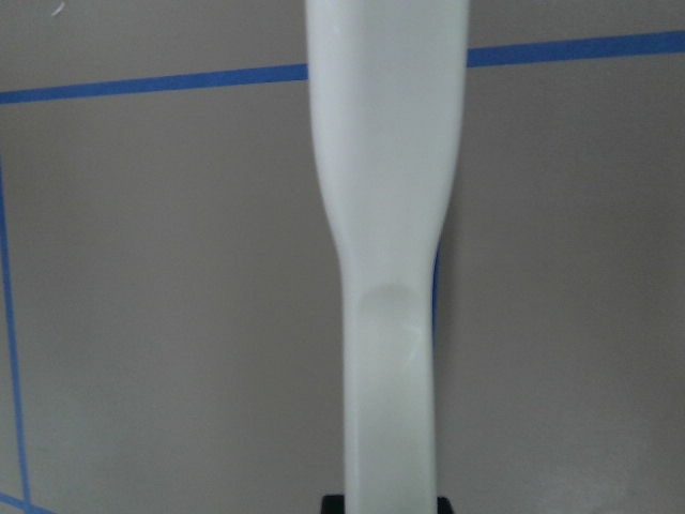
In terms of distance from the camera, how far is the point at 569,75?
263 mm

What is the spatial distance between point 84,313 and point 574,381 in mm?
382

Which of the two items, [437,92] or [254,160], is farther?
[254,160]

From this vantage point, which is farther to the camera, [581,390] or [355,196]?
[581,390]

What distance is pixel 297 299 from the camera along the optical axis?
344 mm

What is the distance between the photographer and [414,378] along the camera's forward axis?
131mm

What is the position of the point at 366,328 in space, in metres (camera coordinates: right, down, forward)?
(0.006, 0.020, 0.133)

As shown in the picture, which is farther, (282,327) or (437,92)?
(282,327)

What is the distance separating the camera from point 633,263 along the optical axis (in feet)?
0.869

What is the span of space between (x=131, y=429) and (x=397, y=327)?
1.228 feet

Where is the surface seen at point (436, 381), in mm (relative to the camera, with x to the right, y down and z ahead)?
(59, 81, 316)

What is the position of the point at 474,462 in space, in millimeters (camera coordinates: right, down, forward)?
(83, 131, 313)

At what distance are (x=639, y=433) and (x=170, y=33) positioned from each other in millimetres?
394

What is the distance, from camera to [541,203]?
277mm

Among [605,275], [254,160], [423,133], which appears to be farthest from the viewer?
[254,160]

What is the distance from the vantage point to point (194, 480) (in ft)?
1.324

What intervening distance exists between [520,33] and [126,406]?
40.4 centimetres

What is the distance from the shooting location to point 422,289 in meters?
0.135

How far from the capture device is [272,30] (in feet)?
1.059

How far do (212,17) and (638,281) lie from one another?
1.025ft

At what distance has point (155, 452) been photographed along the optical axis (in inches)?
16.37

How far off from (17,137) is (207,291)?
227 millimetres

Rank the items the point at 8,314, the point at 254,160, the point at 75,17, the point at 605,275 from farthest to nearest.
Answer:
the point at 8,314, the point at 75,17, the point at 254,160, the point at 605,275
